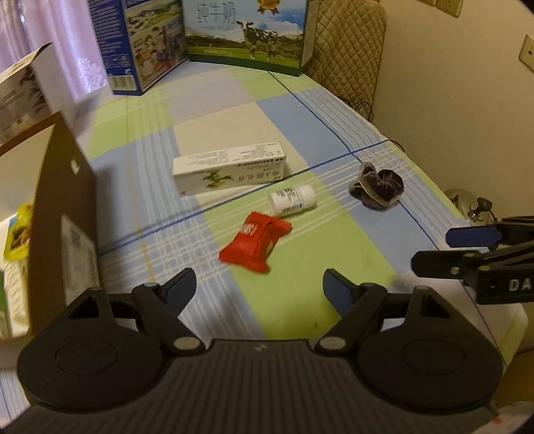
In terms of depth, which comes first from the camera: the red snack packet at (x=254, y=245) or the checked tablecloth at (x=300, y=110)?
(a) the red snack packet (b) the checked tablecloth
(a) the red snack packet
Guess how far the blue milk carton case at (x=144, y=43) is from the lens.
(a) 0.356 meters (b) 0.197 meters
(a) 0.356 meters
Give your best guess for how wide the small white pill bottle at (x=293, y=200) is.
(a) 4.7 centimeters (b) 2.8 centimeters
(b) 2.8 centimeters
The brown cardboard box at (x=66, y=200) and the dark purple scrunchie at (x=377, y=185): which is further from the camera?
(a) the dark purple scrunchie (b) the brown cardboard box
(a) the dark purple scrunchie
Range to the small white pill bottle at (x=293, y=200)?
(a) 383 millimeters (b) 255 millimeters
(b) 255 millimeters
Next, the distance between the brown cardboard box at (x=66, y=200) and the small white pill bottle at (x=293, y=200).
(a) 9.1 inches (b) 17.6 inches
(a) 9.1 inches
